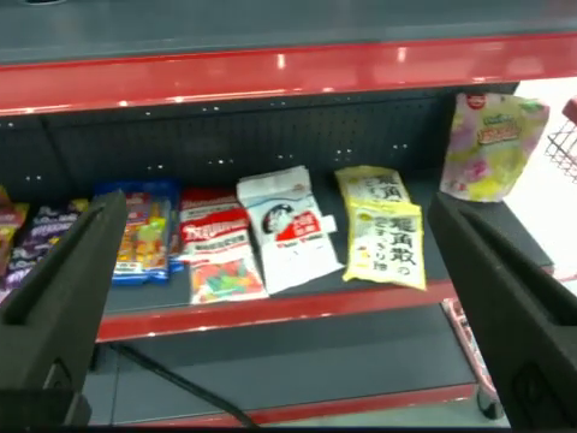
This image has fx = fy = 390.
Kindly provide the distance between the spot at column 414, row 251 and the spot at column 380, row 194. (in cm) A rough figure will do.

~15 cm

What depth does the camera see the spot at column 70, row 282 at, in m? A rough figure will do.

~0.08 m

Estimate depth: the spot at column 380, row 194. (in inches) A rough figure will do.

~31 in

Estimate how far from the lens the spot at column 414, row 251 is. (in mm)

~697 mm

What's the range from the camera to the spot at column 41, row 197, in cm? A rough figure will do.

~75 cm

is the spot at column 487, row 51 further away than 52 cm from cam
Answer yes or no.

no

